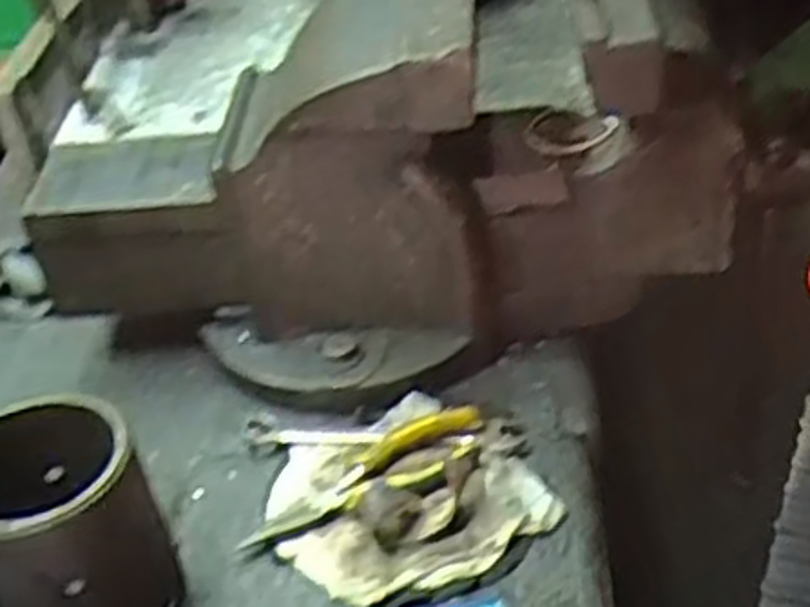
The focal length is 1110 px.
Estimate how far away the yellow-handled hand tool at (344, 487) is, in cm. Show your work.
Edges: (240, 542), (480, 445)
Real size across the line of sight ≈ 17.6 cm
Size in the image = sqrt((480 - 240)^2 + (542 - 445)^2) = 259 px
Distance = focal length * real size / size in the image = 1110 * 17.6 / 259 = 75.4 cm
